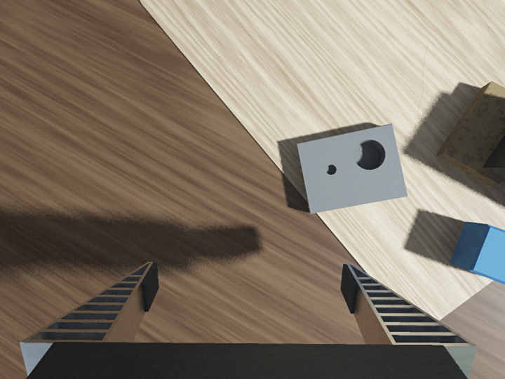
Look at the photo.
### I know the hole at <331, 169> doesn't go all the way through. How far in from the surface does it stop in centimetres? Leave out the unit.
0.4

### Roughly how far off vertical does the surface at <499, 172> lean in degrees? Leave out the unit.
0

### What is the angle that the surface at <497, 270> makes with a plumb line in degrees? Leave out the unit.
90

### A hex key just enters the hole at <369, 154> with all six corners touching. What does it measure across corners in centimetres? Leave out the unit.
1.9

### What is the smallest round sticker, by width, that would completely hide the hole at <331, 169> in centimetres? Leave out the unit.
0.7

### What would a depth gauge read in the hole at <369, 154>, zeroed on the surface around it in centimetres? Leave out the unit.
1.1

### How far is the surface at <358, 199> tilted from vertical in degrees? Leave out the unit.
90

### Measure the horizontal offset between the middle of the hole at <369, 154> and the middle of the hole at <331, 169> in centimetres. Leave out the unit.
2.5

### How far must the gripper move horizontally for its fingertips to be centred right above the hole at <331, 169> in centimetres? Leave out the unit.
7.5

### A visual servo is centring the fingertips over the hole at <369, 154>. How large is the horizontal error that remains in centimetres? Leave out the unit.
9.7

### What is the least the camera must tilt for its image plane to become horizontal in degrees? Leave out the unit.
9

